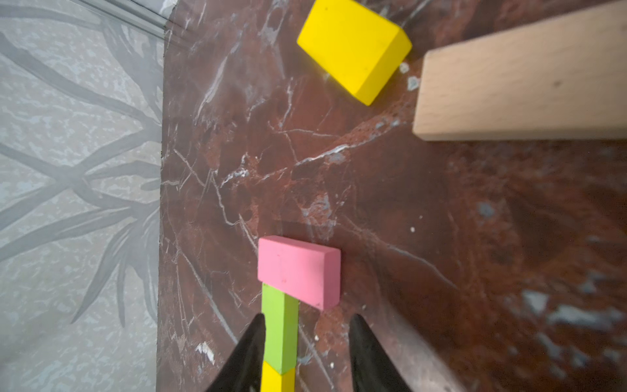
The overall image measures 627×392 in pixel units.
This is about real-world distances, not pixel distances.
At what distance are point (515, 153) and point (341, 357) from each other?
0.121 metres

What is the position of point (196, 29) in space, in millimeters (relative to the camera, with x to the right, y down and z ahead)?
(-149, -211, 298)

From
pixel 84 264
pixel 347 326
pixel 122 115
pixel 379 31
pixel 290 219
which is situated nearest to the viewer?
pixel 379 31

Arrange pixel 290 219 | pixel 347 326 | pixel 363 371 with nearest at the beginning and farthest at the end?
pixel 363 371 < pixel 347 326 < pixel 290 219

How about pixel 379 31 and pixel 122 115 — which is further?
pixel 122 115

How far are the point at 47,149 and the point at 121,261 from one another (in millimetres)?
203

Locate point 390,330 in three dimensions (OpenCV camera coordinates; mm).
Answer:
(40, 59, 105)

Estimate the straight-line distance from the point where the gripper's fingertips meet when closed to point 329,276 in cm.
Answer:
2.8

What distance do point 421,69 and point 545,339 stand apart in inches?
4.05

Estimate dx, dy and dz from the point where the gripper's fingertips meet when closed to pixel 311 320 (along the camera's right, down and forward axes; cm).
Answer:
(0.3, 2.3, 4.5)

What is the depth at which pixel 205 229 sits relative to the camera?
0.850ft

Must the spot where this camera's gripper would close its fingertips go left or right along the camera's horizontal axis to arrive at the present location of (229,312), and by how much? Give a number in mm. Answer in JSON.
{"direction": "left", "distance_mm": 75}

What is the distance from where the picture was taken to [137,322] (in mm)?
424

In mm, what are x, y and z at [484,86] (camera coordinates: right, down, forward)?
(58, -33, 71)

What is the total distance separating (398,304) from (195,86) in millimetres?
328

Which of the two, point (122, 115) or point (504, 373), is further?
point (122, 115)

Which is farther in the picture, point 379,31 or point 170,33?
point 170,33

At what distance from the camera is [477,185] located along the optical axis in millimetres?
84

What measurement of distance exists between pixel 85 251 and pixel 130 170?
14.7 cm

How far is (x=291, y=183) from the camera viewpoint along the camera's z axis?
15.7 cm

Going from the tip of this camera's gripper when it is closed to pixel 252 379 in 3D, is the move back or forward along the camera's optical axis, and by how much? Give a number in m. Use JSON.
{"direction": "back", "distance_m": 0.022}

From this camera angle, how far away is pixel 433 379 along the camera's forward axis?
0.092 meters

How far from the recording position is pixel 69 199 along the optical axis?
36.3 cm

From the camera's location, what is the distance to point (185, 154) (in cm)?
31.3

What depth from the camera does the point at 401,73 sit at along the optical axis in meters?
0.104

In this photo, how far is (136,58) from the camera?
1.397 feet
